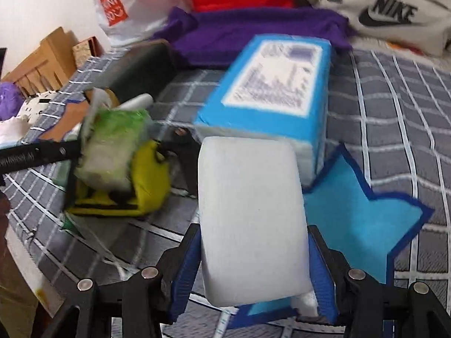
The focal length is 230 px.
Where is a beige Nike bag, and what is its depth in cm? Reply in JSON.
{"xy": [387, 4], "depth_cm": 27.5}
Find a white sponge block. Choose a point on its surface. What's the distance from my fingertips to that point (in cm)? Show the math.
Where the fingertips would meet: at (255, 234), depth ≈ 12.9 cm
White sponge block: at (251, 204), depth ≈ 10.4 cm
Ahead = object depth - fingertip depth = 10.4 - 12.9 = -2.5 cm
Right of the fingertips ≈ -0.2 cm
Down from the fingertips ≈ -2.1 cm
Total distance = √(ahead² + right² + down²) = √((-2.5)² + (-0.2)² + (-2.1)²) = 3.3 cm
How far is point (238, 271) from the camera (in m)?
0.10
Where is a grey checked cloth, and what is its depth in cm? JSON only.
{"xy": [426, 132], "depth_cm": 19.0}
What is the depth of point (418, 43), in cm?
30.5
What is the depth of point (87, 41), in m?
0.62
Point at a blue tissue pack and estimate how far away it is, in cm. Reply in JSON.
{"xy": [272, 94], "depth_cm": 16.4}
